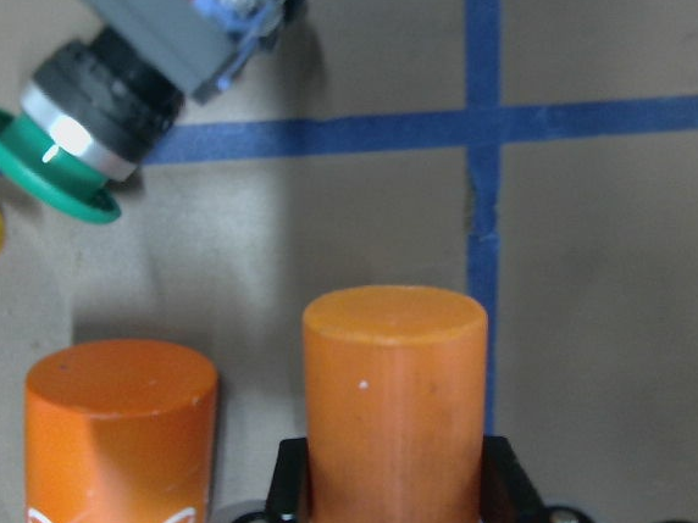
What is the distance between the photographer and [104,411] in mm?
126

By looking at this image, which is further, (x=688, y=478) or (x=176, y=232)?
(x=688, y=478)

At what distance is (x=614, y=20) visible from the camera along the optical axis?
0.526ft

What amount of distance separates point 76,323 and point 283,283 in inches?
2.44

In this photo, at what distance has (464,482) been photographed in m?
0.128

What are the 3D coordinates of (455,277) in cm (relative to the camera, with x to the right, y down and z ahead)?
(3.3, 0.5, 17.4)

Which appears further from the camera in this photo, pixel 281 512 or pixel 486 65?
pixel 486 65

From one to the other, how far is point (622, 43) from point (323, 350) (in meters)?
0.123

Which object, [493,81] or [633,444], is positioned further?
[633,444]

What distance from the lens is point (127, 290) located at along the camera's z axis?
165 mm

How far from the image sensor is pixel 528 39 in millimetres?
159

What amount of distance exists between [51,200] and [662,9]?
0.556 feet

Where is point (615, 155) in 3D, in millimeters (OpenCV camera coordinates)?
(80, -32, 169)

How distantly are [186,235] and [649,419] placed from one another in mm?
164

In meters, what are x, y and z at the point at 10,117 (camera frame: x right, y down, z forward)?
(-0.082, -0.035, 0.137)

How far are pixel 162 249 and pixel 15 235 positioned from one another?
0.041 m

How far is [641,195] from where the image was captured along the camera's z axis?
173 mm

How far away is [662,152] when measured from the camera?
171 mm

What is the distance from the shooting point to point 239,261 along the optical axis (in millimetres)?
166

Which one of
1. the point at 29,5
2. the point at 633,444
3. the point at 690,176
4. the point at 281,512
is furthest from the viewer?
the point at 633,444

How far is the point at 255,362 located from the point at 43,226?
72mm

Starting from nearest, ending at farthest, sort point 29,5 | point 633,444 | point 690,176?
point 29,5, point 690,176, point 633,444

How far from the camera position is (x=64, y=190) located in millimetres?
128
